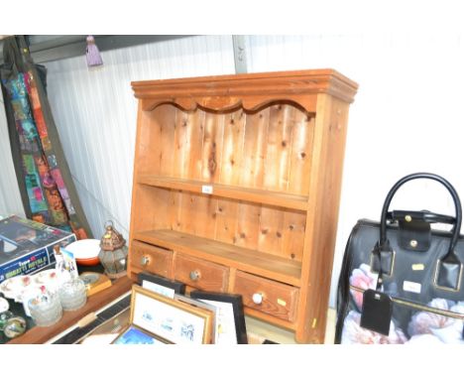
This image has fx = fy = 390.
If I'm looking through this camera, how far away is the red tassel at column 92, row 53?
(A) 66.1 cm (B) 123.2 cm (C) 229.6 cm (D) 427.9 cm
(B) 123.2 cm
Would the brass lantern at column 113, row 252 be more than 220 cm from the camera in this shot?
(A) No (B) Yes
(A) No
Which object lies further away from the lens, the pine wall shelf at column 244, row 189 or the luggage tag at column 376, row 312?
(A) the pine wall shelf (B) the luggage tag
(A) the pine wall shelf
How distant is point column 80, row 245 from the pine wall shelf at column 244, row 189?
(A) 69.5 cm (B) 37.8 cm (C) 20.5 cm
(A) 69.5 cm
